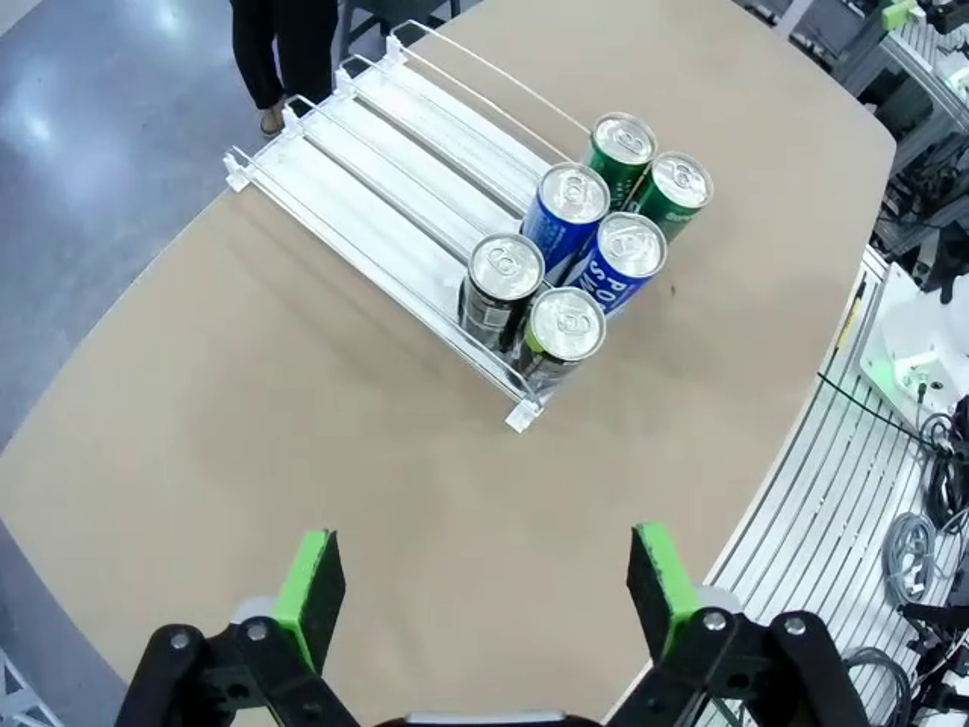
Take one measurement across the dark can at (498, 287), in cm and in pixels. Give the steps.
Actual span ≈ 4.5 cm
Edges: (467, 271), (526, 302)
Span in the image = √((526 - 467)² + (302 - 271)²) = 67 px
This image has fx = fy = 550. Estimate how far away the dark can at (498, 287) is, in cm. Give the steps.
Distance from the camera = focal length · actual span / span in the image = 550 · 4.5 / 67 = 36.9 cm
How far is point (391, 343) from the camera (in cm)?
47.0
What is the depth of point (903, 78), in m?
1.489
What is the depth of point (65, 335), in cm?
125.3
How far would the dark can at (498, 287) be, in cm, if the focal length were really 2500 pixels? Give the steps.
Distance from the camera = focal length · actual span / span in the image = 2500 · 4.5 / 67 = 167.9 cm
